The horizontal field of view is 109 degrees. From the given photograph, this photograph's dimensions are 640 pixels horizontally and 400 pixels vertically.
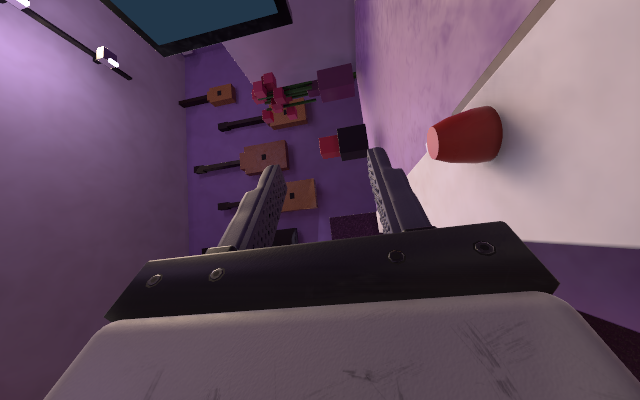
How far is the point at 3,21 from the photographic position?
2.223m

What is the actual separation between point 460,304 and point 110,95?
14.808 feet

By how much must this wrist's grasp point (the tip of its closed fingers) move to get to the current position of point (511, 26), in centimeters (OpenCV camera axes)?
(13.8, -10.8, 1.7)

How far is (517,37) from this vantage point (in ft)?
0.446

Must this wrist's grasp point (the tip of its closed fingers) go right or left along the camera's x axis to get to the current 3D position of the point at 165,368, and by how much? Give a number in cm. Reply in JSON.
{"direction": "left", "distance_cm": 3.5}

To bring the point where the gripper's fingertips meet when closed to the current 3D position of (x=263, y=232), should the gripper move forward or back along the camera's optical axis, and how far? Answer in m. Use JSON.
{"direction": "back", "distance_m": 0.043}

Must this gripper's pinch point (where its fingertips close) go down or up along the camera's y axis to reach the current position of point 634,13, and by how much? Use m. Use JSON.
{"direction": "up", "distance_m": 0.036}

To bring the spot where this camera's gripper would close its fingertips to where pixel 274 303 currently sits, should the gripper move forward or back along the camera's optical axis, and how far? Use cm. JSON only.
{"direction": "back", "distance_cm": 9.6}

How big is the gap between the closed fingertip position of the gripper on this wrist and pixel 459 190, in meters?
0.128

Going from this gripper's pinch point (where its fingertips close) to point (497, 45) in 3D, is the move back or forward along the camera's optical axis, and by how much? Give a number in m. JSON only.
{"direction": "forward", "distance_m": 0.034}

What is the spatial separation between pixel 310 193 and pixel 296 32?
259.7cm

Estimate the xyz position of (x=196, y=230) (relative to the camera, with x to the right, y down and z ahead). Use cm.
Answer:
(-228.6, 56.4, 422.4)

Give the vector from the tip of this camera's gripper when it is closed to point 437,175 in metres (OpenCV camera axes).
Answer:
(0.123, -0.006, 0.093)

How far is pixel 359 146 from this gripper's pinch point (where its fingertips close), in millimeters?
908

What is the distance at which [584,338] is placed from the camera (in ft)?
0.123

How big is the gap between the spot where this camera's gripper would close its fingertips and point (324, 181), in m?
3.794

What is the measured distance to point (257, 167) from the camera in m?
3.965

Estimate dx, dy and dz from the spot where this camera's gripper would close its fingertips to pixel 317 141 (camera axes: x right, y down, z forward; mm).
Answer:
(-48, -1019, 3901)

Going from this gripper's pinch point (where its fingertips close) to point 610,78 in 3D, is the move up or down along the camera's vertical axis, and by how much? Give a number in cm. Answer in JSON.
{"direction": "up", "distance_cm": 2.1}

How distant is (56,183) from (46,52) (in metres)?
1.466
